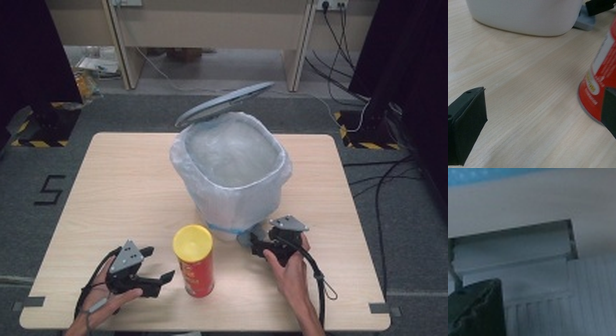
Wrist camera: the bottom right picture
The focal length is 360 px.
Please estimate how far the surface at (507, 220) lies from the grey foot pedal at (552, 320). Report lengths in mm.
About 32 mm apart.
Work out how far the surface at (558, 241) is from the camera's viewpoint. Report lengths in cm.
11.8 cm from the camera.
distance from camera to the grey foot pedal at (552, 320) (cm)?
That's 10.0 cm.
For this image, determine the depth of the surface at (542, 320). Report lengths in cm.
Its depth is about 10.1 cm.
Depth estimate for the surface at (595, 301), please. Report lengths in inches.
It's 4.0 in away.
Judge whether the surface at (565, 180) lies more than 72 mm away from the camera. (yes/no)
Yes.
